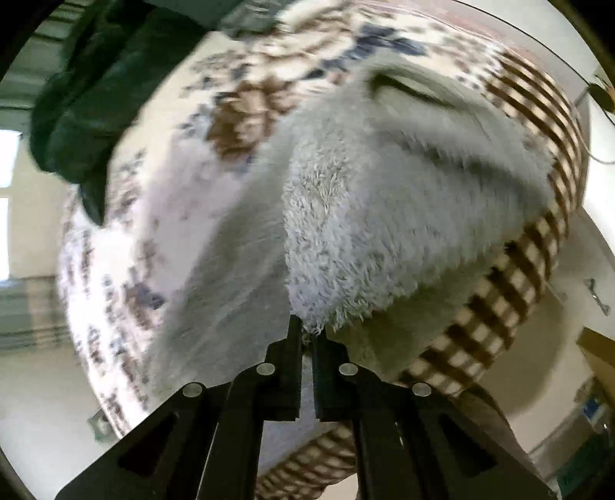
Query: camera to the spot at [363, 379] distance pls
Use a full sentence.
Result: In this image, the depth of the spot at [363, 379] is roughly 6.5 centimetres.
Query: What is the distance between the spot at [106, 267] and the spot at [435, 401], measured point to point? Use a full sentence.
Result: As the crow flies, the spot at [106, 267] to the spot at [435, 401] is 24.2 centimetres.
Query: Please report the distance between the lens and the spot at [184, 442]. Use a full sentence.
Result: The estimated depth of the spot at [184, 442] from the camera is 3.9 centimetres.
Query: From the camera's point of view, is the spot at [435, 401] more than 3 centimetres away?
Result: yep
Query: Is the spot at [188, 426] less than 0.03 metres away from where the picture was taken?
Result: nope
